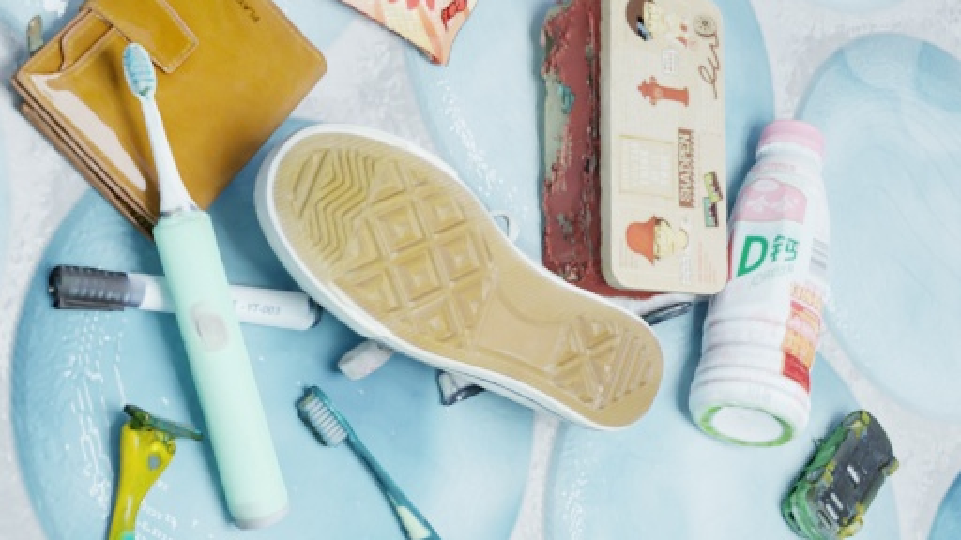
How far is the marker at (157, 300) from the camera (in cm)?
79.2
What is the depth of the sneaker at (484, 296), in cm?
84.1
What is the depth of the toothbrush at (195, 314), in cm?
76.9
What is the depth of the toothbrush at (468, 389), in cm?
92.9
